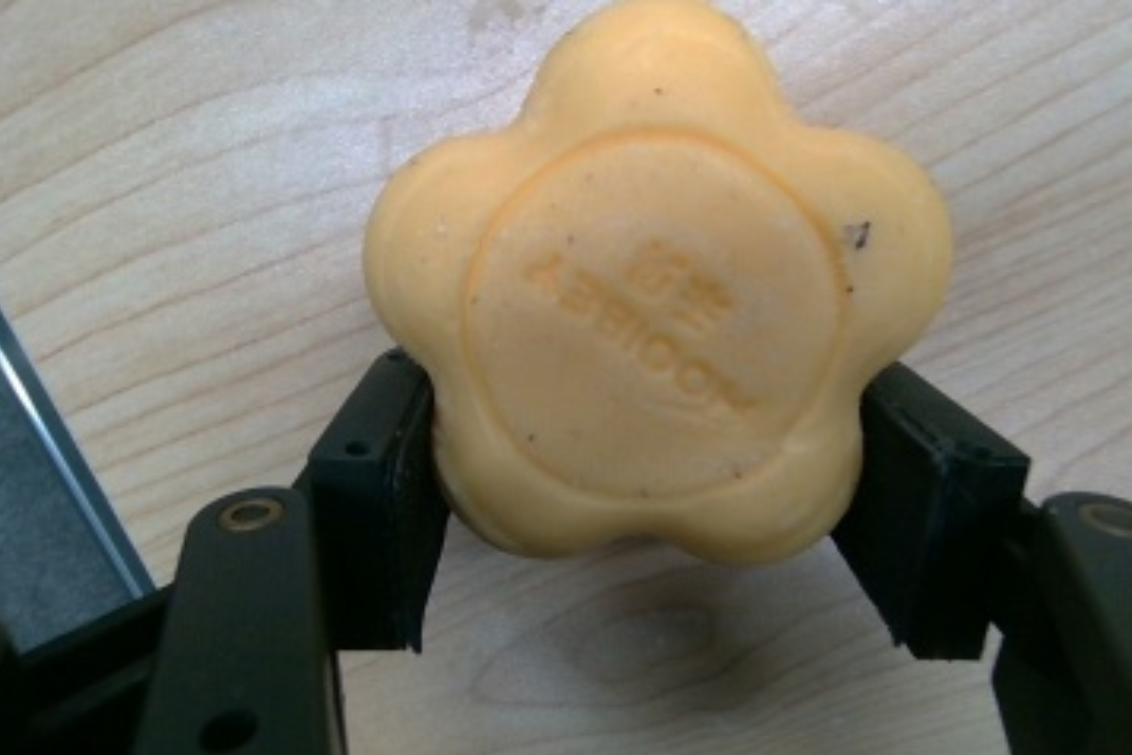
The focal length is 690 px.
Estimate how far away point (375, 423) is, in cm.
7.7
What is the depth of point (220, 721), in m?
0.048
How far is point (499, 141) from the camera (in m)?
0.072
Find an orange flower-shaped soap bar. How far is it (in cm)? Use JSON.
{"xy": [657, 261], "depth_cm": 6.7}
